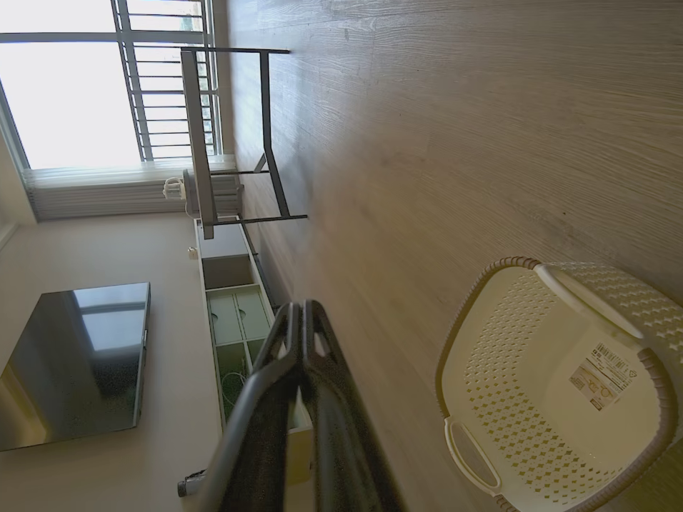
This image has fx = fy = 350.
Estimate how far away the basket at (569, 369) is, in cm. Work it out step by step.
Actual size ≈ 31.6 cm
Endpoints: (470, 480), (646, 285)
Size in the image = √((646 - 470)² + (480 - 285)²) = 263 px
Depth = focal length · actual size / size in the image = 350 · 31.6 / 263 = 42.1 cm
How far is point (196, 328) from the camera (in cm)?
235.1
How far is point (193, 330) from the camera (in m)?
2.330
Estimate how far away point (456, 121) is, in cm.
66.1
